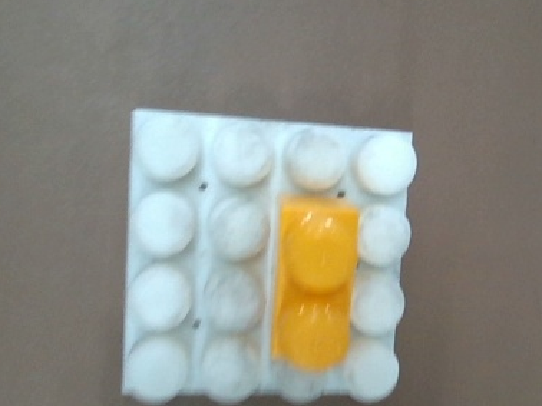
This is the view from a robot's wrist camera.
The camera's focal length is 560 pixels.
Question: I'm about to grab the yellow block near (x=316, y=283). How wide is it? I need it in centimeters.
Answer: 3.1 cm

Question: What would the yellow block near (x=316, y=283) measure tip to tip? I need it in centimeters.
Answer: 6.7 cm

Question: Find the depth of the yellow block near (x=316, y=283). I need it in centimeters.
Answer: 20.7 cm

